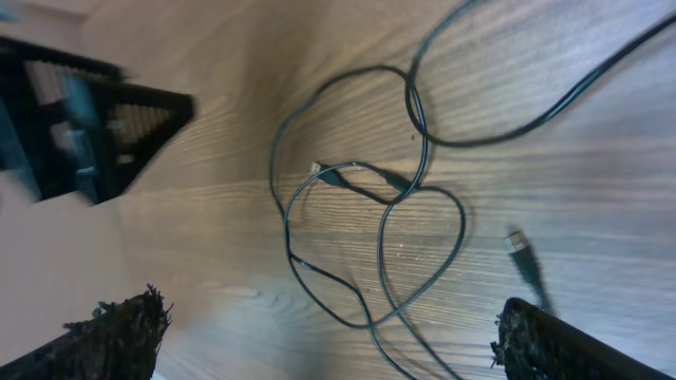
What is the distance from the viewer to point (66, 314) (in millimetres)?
699

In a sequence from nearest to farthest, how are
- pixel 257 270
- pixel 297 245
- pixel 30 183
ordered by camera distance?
pixel 30 183 → pixel 297 245 → pixel 257 270

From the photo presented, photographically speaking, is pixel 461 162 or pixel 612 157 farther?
pixel 461 162

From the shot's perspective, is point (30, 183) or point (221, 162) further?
point (221, 162)

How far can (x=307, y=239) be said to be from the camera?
0.418 m

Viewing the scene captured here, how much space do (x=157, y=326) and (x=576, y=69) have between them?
0.927ft

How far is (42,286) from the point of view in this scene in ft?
2.211

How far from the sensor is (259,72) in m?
0.420

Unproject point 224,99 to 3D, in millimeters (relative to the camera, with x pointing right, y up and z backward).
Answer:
(-152, 122, -471)

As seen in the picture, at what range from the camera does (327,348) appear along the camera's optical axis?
0.431 m

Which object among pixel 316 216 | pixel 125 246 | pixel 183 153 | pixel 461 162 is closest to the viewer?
pixel 461 162

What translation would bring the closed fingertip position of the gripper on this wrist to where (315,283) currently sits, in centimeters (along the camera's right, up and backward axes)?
(-2.4, -8.3, -32.9)

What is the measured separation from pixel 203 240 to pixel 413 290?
1.227ft

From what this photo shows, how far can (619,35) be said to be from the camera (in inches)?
8.55

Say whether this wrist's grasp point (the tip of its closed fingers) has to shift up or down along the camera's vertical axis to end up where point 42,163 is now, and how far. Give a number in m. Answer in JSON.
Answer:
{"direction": "up", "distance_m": 0.048}

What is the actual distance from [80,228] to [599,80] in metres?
0.894

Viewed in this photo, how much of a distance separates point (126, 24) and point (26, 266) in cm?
50.0

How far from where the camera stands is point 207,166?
0.522 metres

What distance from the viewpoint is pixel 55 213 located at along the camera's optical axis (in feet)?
2.287

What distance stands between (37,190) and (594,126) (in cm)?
33.9

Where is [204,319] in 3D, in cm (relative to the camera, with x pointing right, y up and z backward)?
(-23.5, -23.6, -61.3)

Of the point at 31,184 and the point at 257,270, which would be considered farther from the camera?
the point at 257,270

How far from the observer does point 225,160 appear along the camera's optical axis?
493 millimetres

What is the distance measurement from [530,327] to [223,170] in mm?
471

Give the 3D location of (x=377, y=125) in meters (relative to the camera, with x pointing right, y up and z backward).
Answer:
(0.042, 0.062, -0.334)

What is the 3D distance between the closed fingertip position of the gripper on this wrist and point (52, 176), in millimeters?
175

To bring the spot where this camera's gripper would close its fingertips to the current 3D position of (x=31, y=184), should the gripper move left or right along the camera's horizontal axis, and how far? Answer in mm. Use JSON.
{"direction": "left", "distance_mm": 157}
